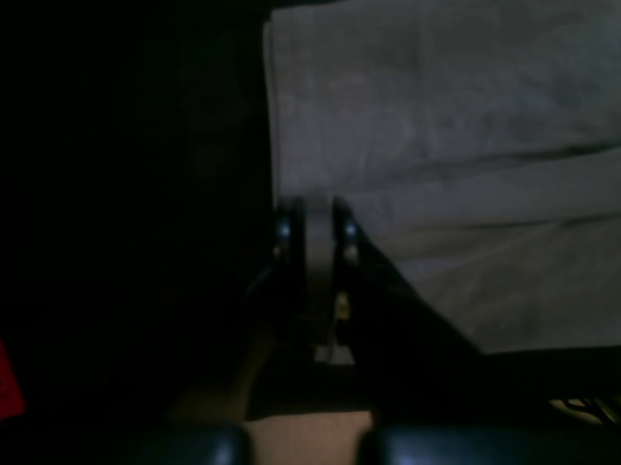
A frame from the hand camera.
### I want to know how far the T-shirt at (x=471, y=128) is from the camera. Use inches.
5.9 in

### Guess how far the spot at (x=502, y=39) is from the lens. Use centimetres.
14.1 cm

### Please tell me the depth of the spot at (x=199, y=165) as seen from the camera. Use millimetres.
169 mm

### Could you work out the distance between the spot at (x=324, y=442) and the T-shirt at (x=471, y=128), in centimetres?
16.3 cm

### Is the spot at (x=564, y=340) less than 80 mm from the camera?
no

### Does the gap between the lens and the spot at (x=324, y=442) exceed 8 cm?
yes

